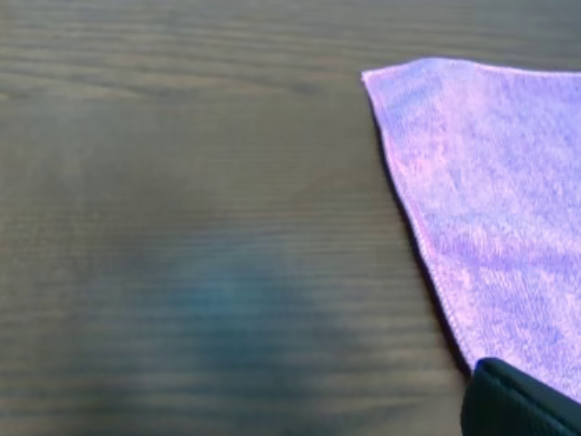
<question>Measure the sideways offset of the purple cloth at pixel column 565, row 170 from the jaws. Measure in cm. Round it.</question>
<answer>To line the gripper up with the purple cloth at pixel column 565, row 170, it needs to move 20 cm to the right.</answer>
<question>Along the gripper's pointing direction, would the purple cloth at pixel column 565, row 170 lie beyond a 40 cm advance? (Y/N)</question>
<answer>N.</answer>
